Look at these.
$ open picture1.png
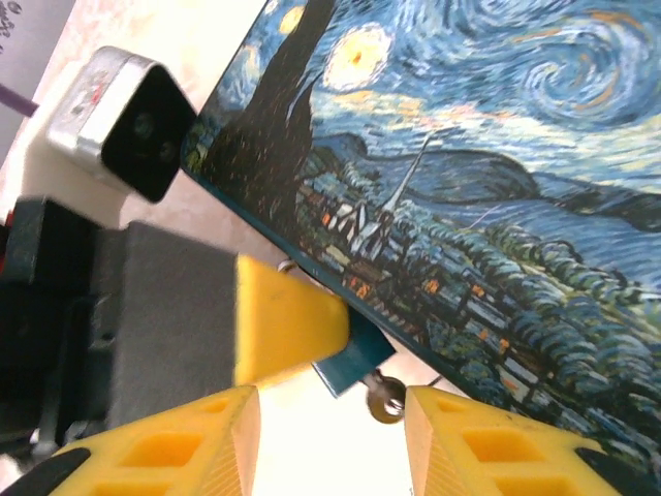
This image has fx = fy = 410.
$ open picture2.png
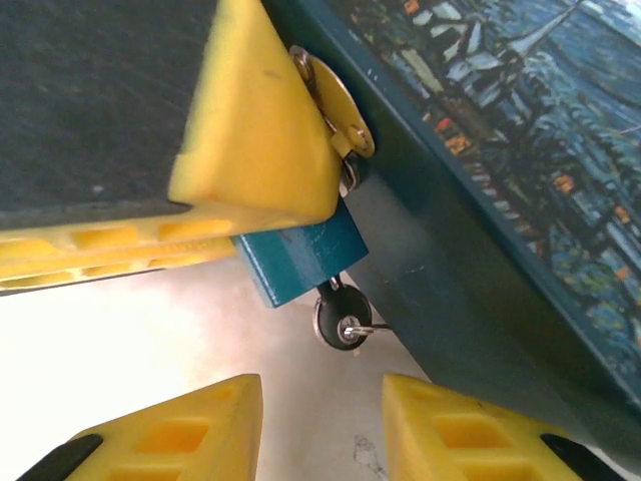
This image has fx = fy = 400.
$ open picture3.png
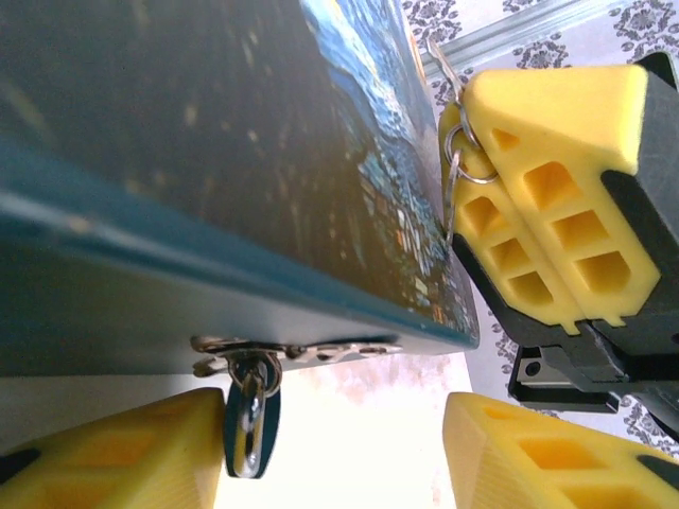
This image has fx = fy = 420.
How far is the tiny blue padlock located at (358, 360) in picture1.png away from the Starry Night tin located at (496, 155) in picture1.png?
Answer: roughly 7.2cm
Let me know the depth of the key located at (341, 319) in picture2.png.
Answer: roughly 9.5cm
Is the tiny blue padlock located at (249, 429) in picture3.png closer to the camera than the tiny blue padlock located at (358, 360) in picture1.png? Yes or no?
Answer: yes
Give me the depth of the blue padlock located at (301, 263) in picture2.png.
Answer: roughly 8.1cm
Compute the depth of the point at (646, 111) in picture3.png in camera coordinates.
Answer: roughly 8.8cm
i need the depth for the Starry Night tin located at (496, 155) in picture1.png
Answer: roughly 8.6cm
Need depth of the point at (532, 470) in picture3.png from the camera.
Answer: roughly 6.0cm
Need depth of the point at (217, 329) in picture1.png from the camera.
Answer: roughly 10.2cm
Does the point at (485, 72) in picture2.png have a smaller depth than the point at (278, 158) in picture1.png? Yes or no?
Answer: yes
